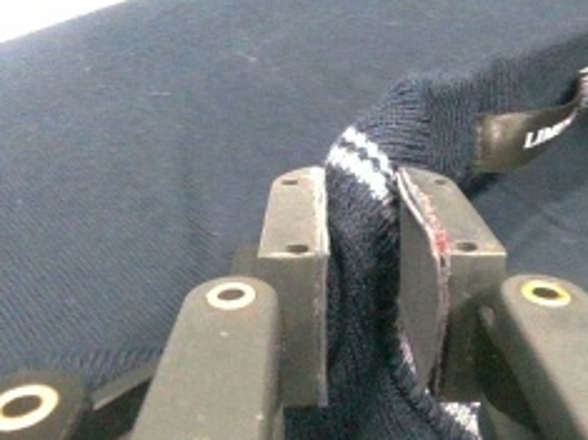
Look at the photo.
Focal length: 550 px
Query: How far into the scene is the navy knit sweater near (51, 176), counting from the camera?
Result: Around 171 mm.
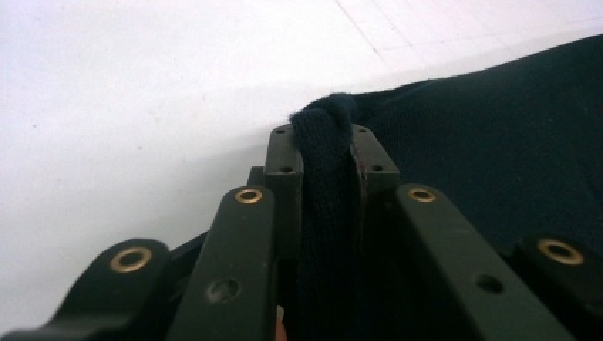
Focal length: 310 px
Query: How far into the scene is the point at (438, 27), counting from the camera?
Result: Around 228 mm.
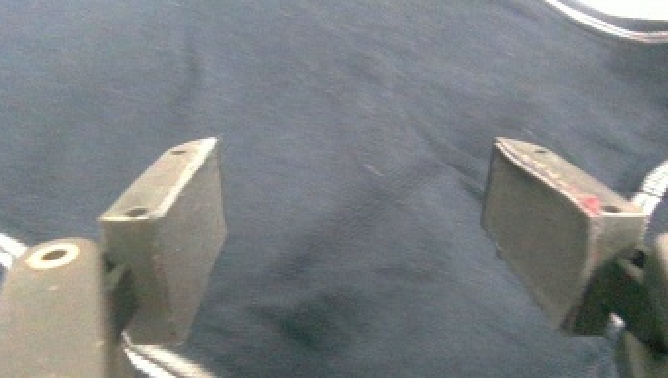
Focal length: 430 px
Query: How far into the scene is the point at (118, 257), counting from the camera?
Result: Around 72 mm.
